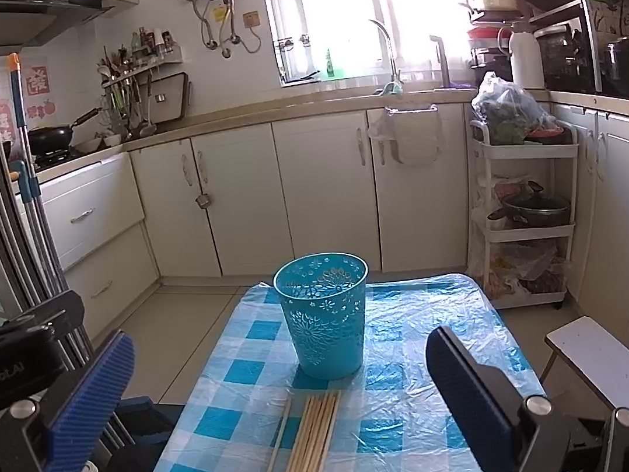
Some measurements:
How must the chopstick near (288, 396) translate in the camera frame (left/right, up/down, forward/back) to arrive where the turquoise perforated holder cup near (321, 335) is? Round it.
right 4 centimeters; up 10 centimeters; back 2 centimeters

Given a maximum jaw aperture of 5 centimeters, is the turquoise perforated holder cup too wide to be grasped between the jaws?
yes

